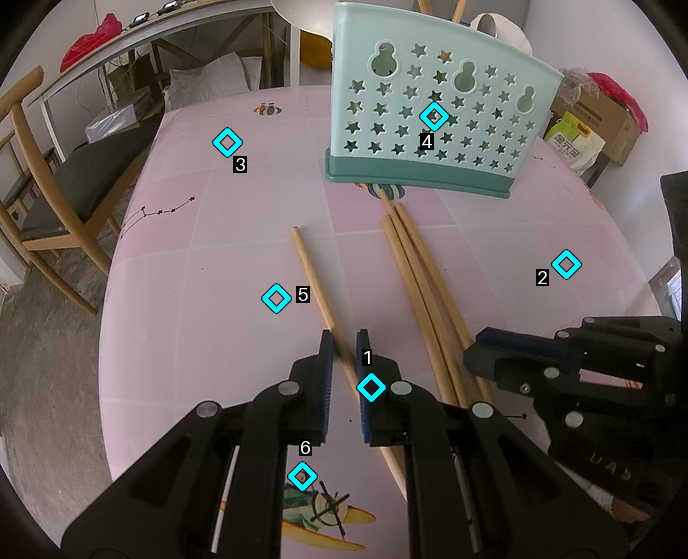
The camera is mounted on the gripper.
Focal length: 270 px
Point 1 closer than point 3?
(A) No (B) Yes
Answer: B
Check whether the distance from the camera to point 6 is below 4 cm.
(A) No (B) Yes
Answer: A
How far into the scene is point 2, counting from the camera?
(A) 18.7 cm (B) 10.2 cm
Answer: A
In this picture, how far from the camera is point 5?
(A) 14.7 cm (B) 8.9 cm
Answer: A
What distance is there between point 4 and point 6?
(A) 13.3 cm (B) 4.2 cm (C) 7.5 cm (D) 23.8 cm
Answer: D
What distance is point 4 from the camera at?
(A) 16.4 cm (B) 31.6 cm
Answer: A
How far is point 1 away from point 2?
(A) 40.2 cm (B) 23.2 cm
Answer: B
